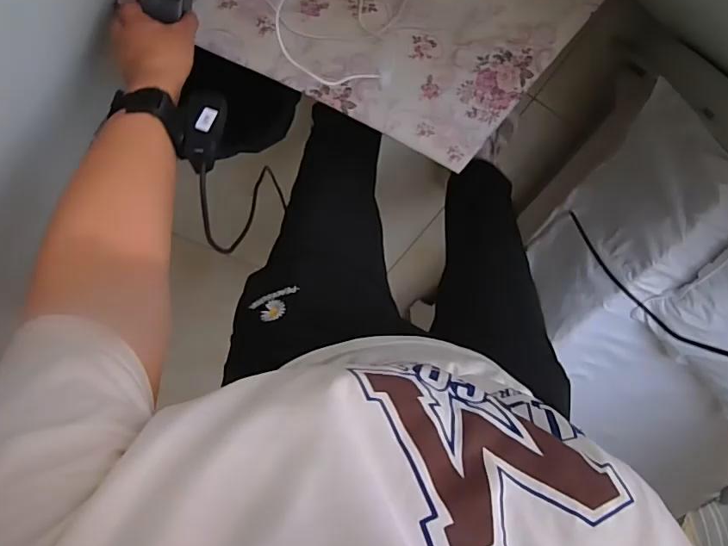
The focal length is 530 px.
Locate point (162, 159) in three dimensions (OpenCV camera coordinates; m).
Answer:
(-0.151, -0.085, 0.372)

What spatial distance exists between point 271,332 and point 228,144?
449mm

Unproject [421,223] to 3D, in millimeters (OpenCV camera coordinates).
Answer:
(140, -121, 1291)

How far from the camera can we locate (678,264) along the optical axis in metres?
0.773

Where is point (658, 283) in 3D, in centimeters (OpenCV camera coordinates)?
(50.6, 1.9, 80.6)

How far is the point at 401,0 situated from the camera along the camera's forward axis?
528 mm

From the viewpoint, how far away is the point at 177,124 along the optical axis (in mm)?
403

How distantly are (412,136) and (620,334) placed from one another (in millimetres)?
558

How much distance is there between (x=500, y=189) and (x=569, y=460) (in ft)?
2.511

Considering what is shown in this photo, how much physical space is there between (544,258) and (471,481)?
2.738ft

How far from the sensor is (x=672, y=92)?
767 mm

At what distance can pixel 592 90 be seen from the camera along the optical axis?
0.997 metres

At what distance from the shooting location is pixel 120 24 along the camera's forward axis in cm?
44.9

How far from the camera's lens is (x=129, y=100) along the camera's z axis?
1.255 feet

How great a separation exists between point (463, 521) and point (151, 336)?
201mm

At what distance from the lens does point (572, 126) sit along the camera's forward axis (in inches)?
41.57

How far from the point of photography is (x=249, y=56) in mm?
568
